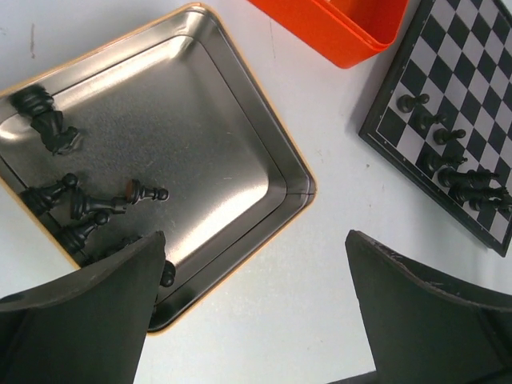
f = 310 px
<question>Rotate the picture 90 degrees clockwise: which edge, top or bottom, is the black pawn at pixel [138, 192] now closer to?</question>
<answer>top</answer>
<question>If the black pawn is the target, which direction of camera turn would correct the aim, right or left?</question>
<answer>left</answer>
